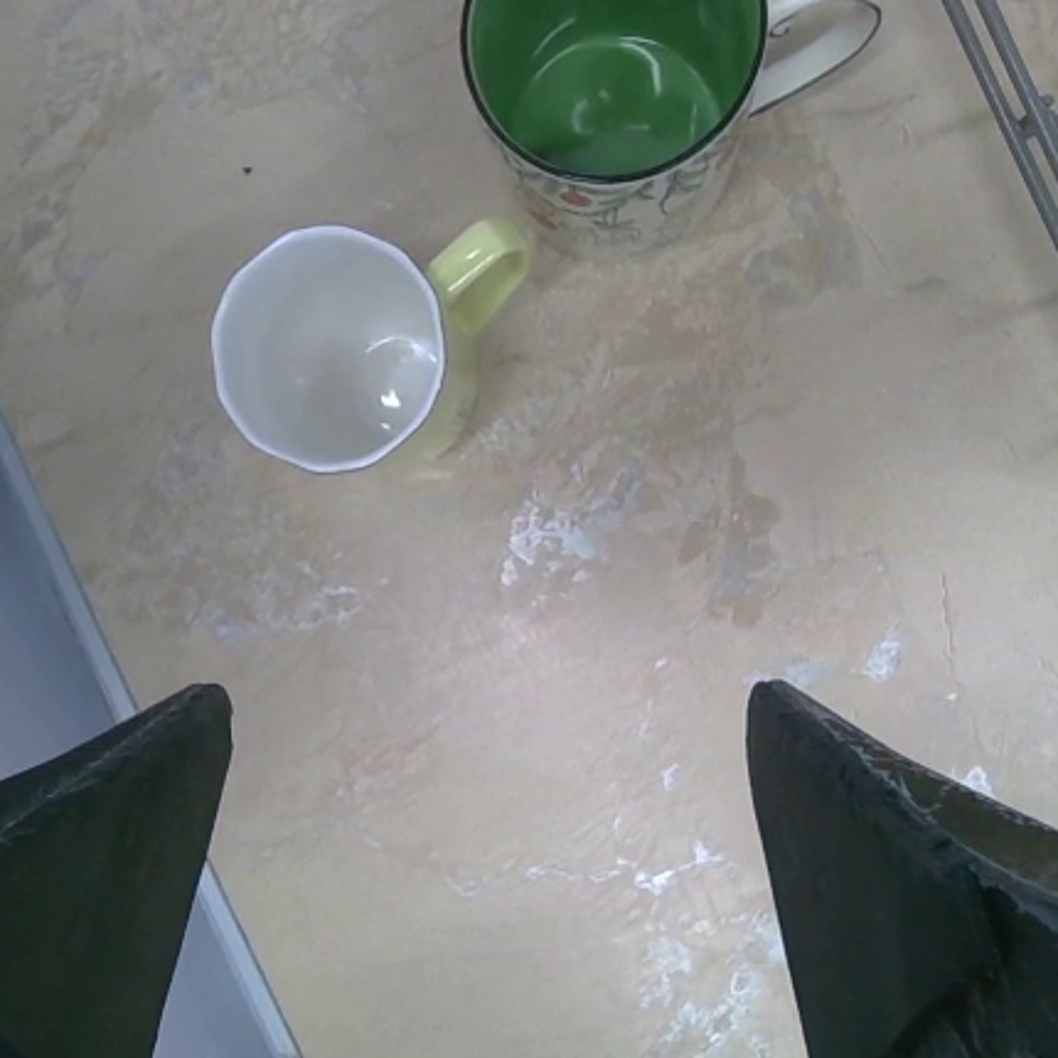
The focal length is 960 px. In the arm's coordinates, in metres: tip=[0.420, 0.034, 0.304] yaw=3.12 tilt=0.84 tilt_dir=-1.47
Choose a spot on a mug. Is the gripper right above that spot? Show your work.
Mug: pixel (616, 62)
Where the gripper would land: (593, 602)
Gap right in the picture: about 0.010 m
Gap up in the picture: about 0.234 m
Picture right, in the arm's axes = (cos(yaw), sin(yaw)) = (cos(3.12), sin(3.12)) = (-1.000, 0.022)
Picture up, in the arm's axes = (-sin(yaw), cos(yaw)) = (-0.022, -1.000)
Move = gap right * picture right + gap up * picture up = 0.010 * (-1.000, 0.022) + 0.234 * (-0.022, -1.000) = (-0.015, -0.234) m
New position = tip + move = (0.420, 0.034) + (-0.015, -0.234) = (0.405, -0.200) m
Length of the move = sqrt((-0.015)^2 + (-0.234)^2) = 0.234 m
Lined up (within 0.02 m)? 0.234 >= 0.02, so no
